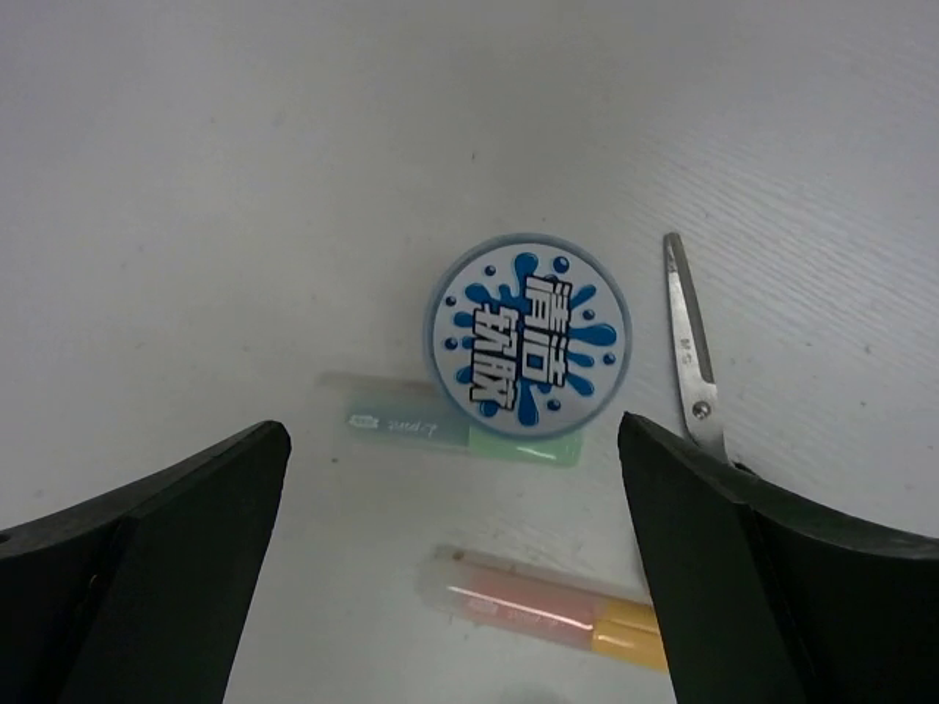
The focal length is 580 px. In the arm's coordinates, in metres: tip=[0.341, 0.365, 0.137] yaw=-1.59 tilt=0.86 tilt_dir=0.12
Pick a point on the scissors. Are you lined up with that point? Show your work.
Scissors: pixel (693, 358)
Spot straight below the gripper: (473, 415)
Offset right in the image ≈ 0.079 m
Offset up in the image ≈ 0.015 m
Image right, in the arm's axes = (cos(yaw), sin(yaw)) = (cos(-1.59), sin(-1.59)) = (-0.019, -1.000)
Image up, in the arm's axes = (-sin(yaw), cos(yaw)) = (1.000, -0.019)
Move = offset right × image right + offset up × image up = 0.079 × (-0.019, -1.000) + 0.015 × (1.000, -0.019) = (0.013, -0.079) m
New position = tip + move = (0.341, 0.365) + (0.013, -0.079) = (0.354, 0.286) m
Length of the move = √(0.013² + (-0.079)²) = 0.080 m
Lined up (within 0.02 m)? 0.080 ≥ 0.02, so no
